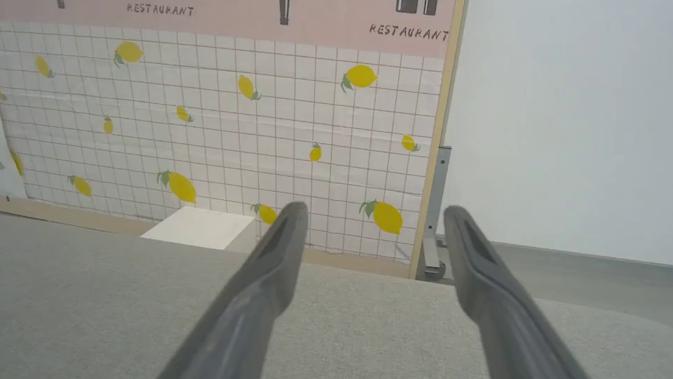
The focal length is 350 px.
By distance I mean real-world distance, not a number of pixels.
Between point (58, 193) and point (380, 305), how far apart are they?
46.99 inches

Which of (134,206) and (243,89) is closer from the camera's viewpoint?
(243,89)

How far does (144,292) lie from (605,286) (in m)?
1.215

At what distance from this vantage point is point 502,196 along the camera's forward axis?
1000 millimetres

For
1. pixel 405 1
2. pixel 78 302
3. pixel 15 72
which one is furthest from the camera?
pixel 15 72

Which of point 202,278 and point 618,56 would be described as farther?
point 618,56

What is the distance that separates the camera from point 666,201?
2.947 feet

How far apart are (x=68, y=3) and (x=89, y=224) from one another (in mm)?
648

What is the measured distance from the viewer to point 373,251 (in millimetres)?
958

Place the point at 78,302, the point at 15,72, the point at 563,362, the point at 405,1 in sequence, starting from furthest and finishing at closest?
the point at 15,72
the point at 405,1
the point at 78,302
the point at 563,362

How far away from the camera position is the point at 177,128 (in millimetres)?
954

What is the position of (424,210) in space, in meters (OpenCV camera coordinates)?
(0.229, 0.054, 0.878)

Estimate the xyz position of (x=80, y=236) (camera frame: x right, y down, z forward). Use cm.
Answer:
(-34.4, 6.4, 49.4)

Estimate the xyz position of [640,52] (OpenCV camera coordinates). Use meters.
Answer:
(0.760, -0.342, 0.788)

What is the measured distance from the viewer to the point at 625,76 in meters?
0.814

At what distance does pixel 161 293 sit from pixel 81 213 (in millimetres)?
986

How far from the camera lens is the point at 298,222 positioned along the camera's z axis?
10.7 cm

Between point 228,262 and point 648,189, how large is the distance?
1107mm

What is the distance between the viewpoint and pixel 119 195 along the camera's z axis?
42.81 inches

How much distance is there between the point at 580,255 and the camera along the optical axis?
3.334 ft

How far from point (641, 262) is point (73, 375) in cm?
133.7

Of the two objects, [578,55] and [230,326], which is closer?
[230,326]

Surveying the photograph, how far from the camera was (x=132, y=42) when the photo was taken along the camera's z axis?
2.912ft
